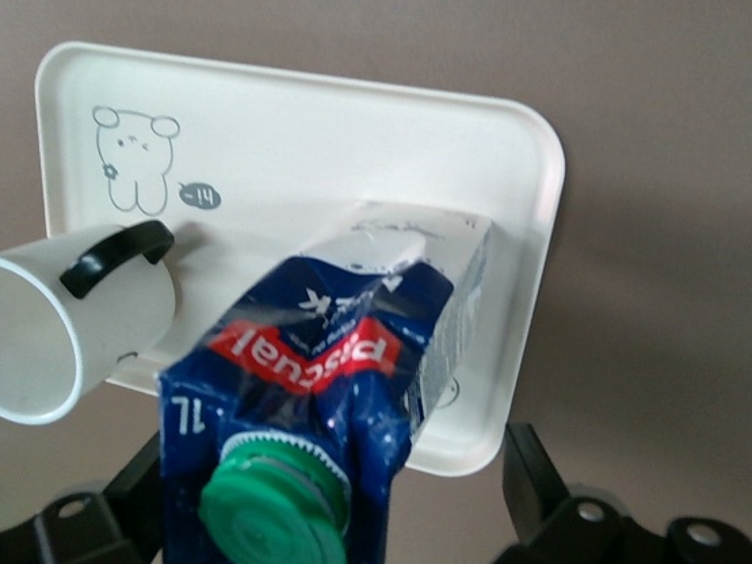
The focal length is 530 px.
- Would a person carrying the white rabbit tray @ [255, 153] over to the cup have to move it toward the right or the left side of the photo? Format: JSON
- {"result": "left"}
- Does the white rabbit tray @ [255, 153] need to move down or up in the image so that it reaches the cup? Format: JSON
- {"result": "down"}
